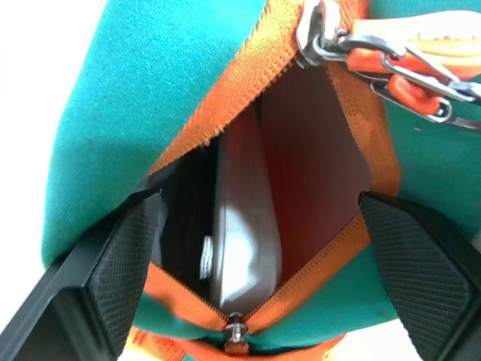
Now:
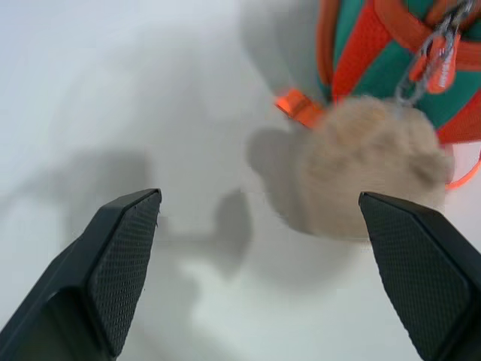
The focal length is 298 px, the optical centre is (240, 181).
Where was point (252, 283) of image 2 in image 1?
out of view
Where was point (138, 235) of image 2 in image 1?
on the gripper
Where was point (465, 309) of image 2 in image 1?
on the gripper
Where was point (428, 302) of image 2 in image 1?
on the gripper
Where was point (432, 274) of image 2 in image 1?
on the gripper
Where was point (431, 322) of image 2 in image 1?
on the gripper
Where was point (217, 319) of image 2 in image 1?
out of view
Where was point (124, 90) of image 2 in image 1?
out of view
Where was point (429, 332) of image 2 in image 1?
on the gripper
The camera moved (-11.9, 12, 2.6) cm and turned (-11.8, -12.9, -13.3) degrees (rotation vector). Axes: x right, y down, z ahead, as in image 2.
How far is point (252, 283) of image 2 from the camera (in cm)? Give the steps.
Same point in image 1: out of view, so can't triangulate
Depth ~ 17.8 cm
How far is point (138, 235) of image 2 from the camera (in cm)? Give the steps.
Same point in image 1: it moves with the camera, so can't triangulate
Depth ~ 8.4 cm
